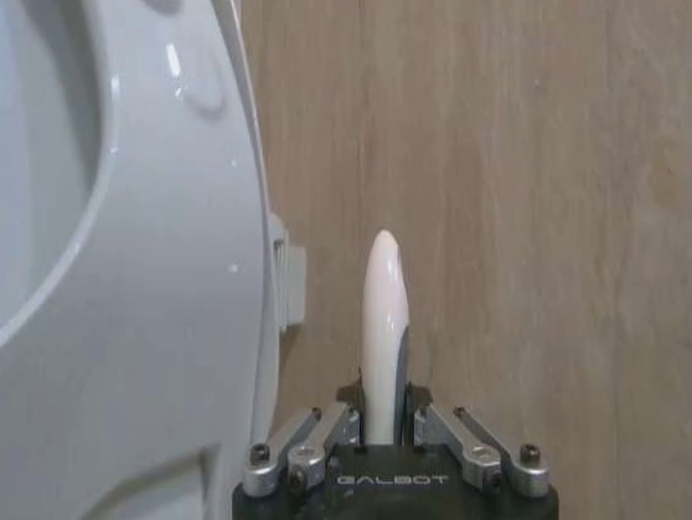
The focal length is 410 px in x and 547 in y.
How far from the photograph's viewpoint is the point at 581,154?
15.63 inches

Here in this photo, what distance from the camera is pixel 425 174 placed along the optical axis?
19.64 inches

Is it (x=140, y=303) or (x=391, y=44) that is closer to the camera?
(x=140, y=303)

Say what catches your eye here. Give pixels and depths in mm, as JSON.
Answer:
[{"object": "handle", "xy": [385, 323], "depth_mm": 191}]

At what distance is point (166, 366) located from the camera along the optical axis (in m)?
0.183

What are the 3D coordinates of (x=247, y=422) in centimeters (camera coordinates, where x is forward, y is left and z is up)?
(22.1, 5.3, -6.6)

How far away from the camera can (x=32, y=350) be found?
0.145 meters

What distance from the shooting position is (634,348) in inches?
14.08

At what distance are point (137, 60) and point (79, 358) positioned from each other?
0.348 feet

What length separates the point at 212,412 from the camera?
20.2 centimetres

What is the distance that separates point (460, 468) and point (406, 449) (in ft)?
0.063

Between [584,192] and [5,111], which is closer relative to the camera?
[5,111]

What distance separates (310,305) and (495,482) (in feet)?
1.603

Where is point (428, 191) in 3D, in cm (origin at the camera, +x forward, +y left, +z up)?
(49.6, -10.2, 6.3)

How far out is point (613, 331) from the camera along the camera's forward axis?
0.369 meters

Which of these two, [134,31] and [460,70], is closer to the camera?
[134,31]

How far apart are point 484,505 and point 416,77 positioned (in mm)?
468

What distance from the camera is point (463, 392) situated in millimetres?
452
